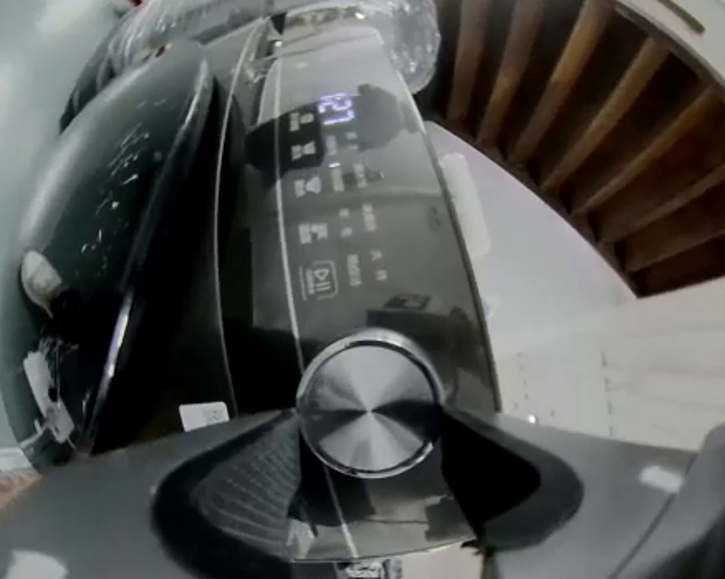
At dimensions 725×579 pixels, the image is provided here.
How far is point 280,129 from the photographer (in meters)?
0.15

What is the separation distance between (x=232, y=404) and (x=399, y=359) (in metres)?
0.09

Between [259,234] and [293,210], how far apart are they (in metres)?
0.02

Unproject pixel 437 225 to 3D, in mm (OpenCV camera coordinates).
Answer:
(40, -34, 127)

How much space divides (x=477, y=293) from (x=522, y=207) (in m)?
1.86

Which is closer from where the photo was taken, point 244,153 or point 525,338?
point 244,153

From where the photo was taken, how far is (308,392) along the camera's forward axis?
3.96 inches

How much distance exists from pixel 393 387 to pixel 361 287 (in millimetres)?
50

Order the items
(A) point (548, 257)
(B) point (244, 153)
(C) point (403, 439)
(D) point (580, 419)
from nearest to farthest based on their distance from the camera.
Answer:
(C) point (403, 439), (B) point (244, 153), (A) point (548, 257), (D) point (580, 419)

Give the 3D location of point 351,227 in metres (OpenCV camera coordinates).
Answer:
(-0.006, -0.033, 0.129)

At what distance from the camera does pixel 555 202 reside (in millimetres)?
1431

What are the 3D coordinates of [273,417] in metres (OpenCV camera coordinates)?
(-0.030, 0.044, 0.077)

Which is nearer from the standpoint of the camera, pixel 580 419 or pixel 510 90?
pixel 510 90

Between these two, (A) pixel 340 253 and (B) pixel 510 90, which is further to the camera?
(B) pixel 510 90

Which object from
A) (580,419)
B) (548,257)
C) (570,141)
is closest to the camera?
(570,141)

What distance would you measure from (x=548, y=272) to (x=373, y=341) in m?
1.87

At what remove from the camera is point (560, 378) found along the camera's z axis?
2180 mm

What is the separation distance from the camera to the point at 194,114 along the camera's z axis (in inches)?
4.80

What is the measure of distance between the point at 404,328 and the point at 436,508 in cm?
10.1

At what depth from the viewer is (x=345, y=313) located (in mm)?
121

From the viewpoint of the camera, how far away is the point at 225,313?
126mm

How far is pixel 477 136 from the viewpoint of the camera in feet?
4.99

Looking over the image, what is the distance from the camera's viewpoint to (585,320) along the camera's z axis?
4.640ft
